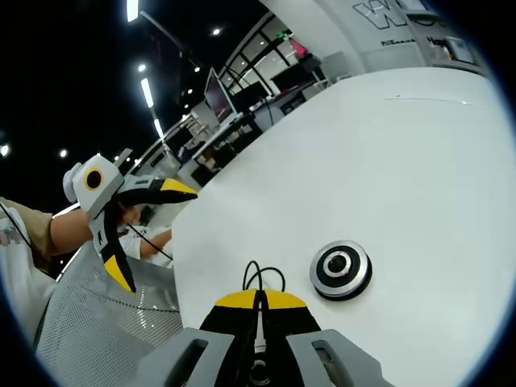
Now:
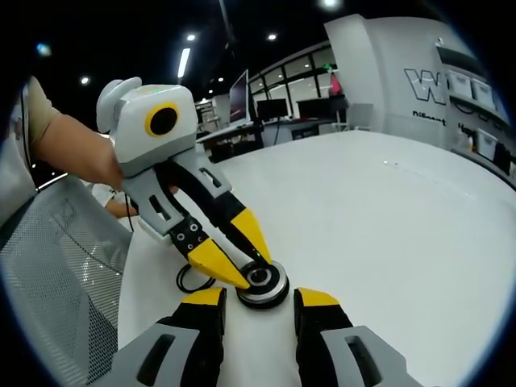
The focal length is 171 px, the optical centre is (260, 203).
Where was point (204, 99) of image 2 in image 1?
[184, 116]
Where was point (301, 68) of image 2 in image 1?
[258, 47]
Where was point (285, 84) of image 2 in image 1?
[252, 68]
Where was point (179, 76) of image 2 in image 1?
[150, 106]
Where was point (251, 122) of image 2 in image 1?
[241, 114]
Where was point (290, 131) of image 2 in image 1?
[279, 108]
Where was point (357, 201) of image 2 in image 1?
[384, 146]
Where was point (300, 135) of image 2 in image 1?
[289, 108]
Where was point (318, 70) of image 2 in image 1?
[275, 42]
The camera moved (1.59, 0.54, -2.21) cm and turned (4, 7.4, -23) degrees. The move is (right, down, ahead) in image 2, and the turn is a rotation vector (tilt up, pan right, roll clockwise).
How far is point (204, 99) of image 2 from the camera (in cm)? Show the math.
Same point in image 1: (184, 116)
Lens distortion: too large to triangulate
Estimated depth ≈ 374.5 cm
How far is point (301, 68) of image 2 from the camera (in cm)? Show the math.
Same point in image 1: (258, 47)
Lens distortion: too large to triangulate
Estimated depth ≈ 249.3 cm
